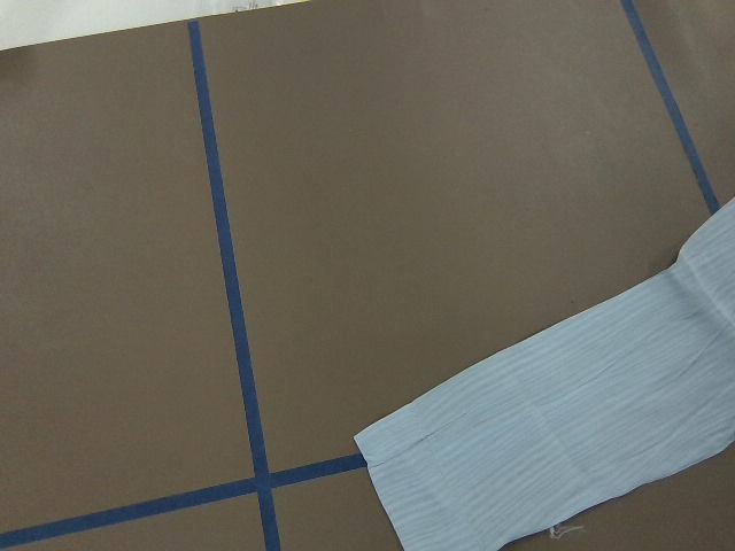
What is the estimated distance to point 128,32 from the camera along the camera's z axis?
1.554ft

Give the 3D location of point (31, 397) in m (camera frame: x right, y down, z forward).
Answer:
(-0.244, 0.086, 0.386)

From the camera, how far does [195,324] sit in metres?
0.405

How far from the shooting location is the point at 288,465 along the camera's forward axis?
380 millimetres

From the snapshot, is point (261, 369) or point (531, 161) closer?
point (261, 369)

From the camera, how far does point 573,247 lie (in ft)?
1.416

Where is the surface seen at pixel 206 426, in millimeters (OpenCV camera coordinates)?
(-117, 106, 385)

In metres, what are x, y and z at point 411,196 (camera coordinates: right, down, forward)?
(0.036, -0.067, 0.439)

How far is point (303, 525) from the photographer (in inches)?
14.53

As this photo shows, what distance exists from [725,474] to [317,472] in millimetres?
296

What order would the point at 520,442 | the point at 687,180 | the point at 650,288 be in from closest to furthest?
the point at 520,442, the point at 650,288, the point at 687,180

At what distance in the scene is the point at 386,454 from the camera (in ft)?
1.254

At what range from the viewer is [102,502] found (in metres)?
0.369

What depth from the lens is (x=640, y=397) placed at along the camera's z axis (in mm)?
399

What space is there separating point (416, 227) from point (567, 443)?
19.8 cm

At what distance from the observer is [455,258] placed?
0.426 meters

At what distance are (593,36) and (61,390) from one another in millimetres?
536

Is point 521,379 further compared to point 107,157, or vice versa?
point 107,157

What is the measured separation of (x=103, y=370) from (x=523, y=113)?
0.397m

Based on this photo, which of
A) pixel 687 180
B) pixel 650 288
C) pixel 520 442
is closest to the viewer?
pixel 520 442

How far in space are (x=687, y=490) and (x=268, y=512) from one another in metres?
0.300

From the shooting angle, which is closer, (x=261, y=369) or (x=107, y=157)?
(x=261, y=369)

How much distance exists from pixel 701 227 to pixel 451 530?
12.36 inches
